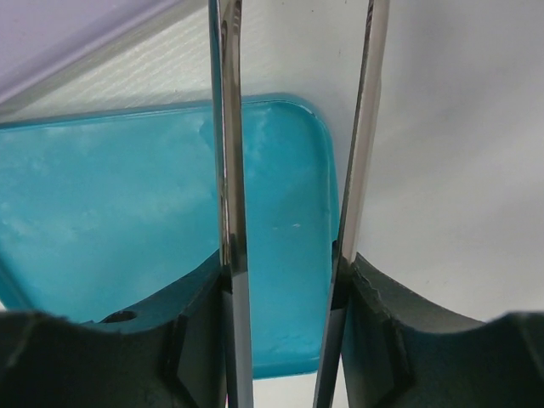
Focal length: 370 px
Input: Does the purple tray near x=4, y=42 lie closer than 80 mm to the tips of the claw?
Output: nope
